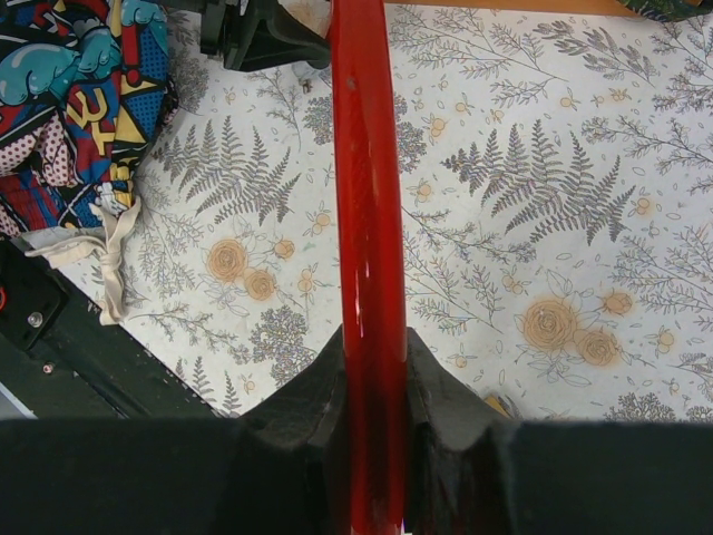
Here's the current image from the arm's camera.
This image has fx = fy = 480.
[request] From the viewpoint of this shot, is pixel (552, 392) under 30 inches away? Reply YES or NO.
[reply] YES.
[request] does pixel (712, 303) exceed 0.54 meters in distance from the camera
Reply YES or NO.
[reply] NO.
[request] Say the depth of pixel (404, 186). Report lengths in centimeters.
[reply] 42.3 centimeters.
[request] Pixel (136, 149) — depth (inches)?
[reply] 17.5 inches.
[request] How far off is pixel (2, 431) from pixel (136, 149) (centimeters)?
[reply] 46.0 centimeters.
